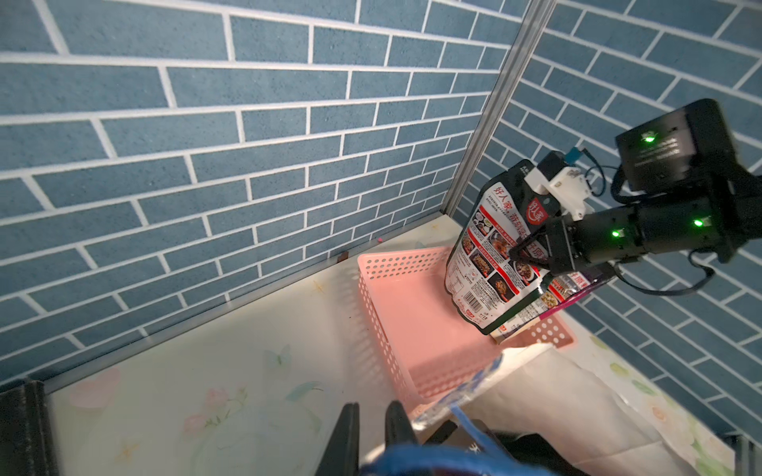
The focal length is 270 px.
1. Which way must you shift to be aligned with the black-and-white condiment packet at pixel (487,255): left or right? Use a full sentence.
With the gripper as reference, the black-and-white condiment packet at pixel (487,255) sits to the right.
2. How far ahead of the fingertips, in the direction they point, is the black-and-white condiment packet at pixel (487,255)? Use a full sentence.
Depth-wise, along the approach, the black-and-white condiment packet at pixel (487,255) lies in front of the fingers by 31.9 cm.
